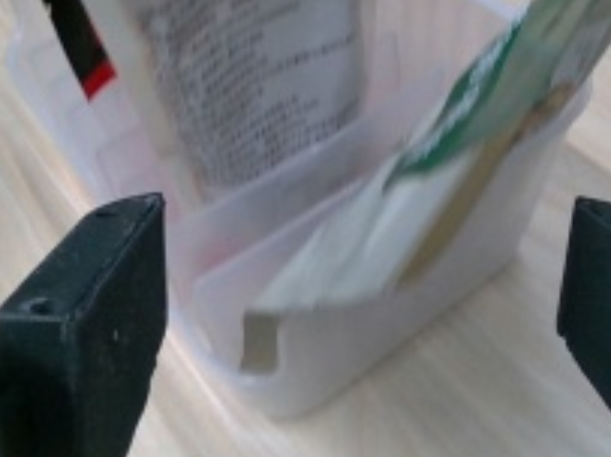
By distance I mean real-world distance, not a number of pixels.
Based on this photo, what's the distance between point column 609, row 55 and point column 46, row 106?

10.7 inches

Depth order question: does point column 528, row 287 come after point column 609, row 55 going away from the camera? (Y/N)

N

Compute the depth of point column 540, row 416 in camera coordinates.

9.0 inches

